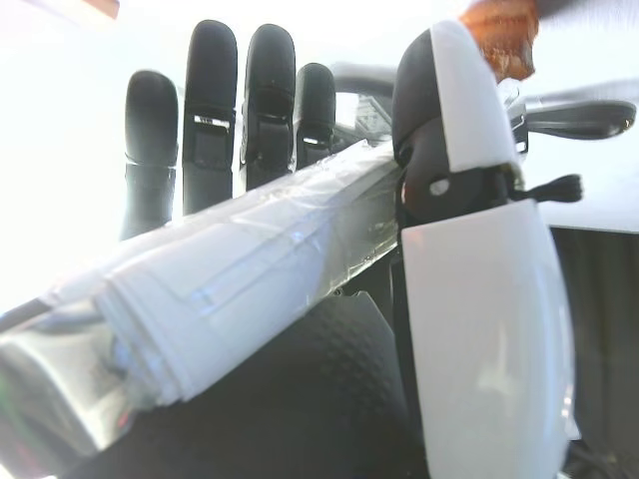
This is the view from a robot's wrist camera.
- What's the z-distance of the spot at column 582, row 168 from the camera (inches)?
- Roughly 12.7 inches.
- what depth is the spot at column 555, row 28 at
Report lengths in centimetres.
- 17.1 centimetres, roughly.
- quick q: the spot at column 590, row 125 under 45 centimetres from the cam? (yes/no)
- yes
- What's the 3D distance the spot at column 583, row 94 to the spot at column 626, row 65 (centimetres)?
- Looks like 3.4 centimetres.
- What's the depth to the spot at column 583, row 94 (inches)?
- 8.5 inches.
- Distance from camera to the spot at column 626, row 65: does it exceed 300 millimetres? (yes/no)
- no
